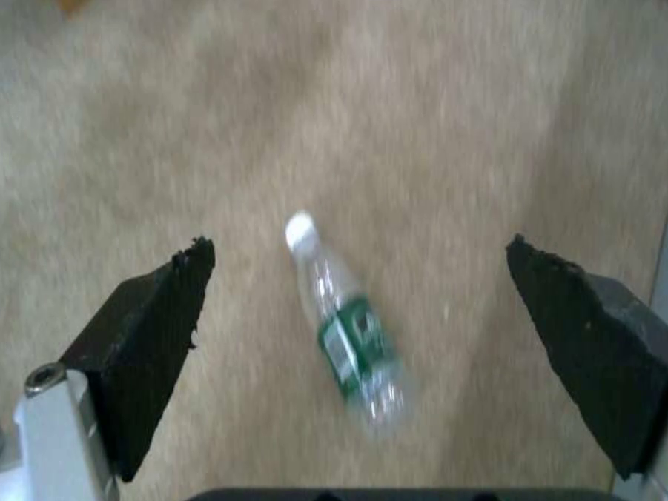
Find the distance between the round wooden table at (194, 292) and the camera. can't see any round wooden table
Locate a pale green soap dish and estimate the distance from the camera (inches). not in frame
How far does the bottle at (347, 335) lie from the point of view of this shot? 12.6 inches
